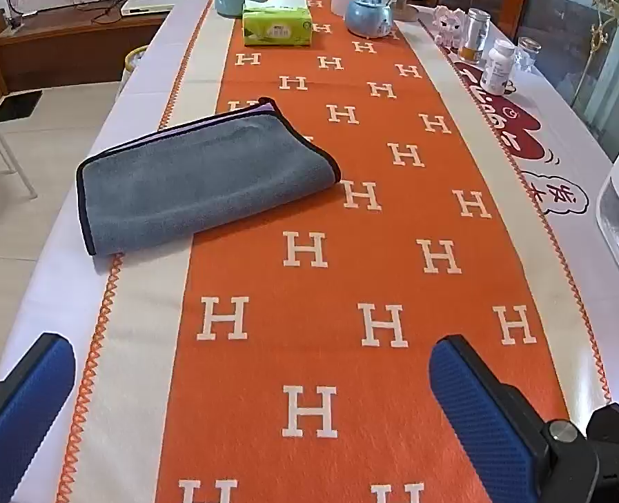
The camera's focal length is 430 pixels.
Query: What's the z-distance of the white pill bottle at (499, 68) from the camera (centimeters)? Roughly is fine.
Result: 68 cm
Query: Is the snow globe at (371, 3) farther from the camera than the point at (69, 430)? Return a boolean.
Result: True
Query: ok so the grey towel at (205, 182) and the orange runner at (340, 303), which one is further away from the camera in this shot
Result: The grey towel
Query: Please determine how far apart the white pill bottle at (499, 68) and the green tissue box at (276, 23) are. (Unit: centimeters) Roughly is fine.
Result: 43 cm
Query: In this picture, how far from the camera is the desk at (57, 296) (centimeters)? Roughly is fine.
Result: 38 cm
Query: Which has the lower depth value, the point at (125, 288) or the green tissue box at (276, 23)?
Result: The point at (125, 288)
